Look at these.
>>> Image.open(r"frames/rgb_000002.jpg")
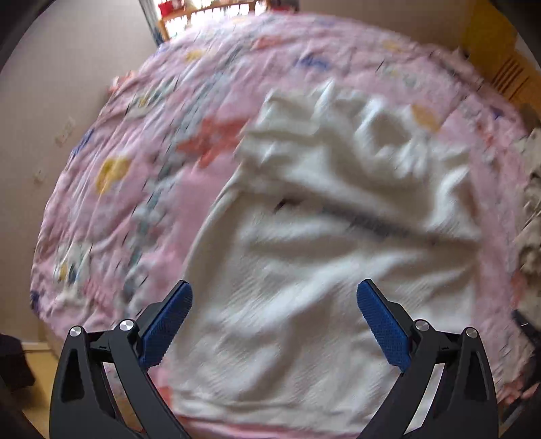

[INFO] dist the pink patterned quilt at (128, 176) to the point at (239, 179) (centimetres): 27.1
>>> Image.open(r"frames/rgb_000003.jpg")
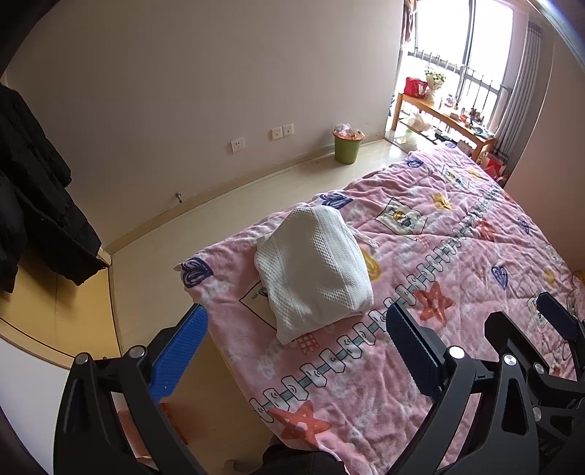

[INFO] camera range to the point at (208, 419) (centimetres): 74.0
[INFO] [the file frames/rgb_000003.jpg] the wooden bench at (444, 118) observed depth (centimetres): 153.4
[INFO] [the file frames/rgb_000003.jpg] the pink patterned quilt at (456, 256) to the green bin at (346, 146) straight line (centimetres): 122.3
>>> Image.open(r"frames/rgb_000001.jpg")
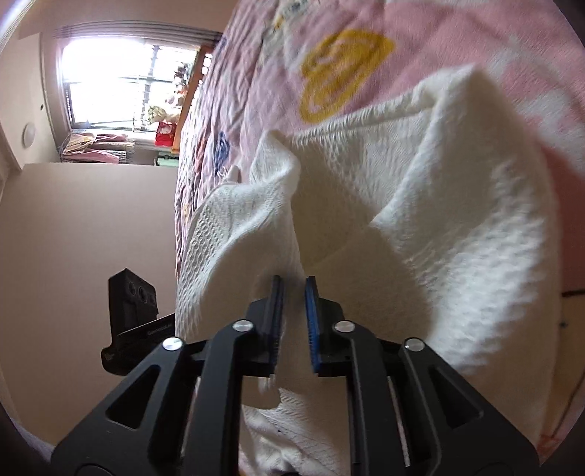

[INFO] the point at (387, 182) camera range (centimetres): 13.1
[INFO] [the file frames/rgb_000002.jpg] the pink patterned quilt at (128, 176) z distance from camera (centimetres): 37.6
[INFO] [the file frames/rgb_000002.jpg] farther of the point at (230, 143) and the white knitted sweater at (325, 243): point at (230, 143)
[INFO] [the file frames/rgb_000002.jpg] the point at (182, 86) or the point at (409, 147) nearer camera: point at (409, 147)
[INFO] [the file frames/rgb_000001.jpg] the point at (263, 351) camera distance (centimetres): 7.5
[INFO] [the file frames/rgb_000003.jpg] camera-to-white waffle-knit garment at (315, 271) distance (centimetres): 59.8
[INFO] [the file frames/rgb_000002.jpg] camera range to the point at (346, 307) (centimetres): 27.9
